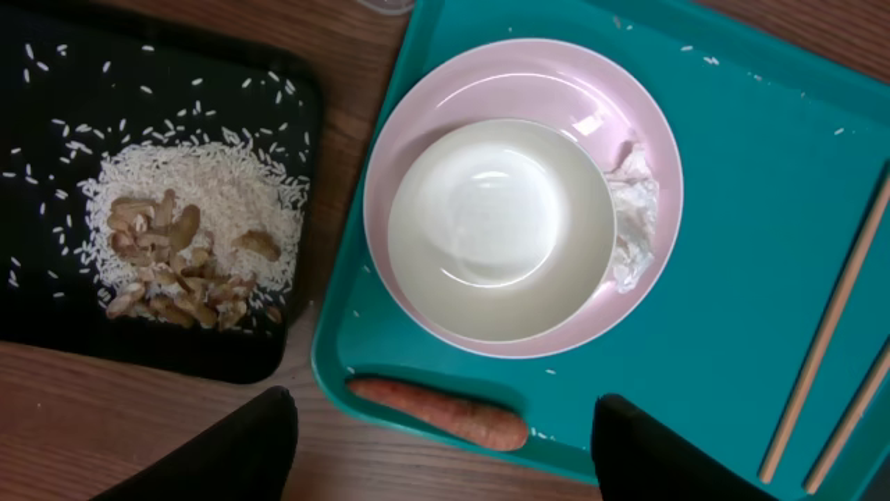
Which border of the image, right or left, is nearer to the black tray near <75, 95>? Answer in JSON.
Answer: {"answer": "left"}
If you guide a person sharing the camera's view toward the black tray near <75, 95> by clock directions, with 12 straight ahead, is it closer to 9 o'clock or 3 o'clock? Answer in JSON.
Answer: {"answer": "9 o'clock"}
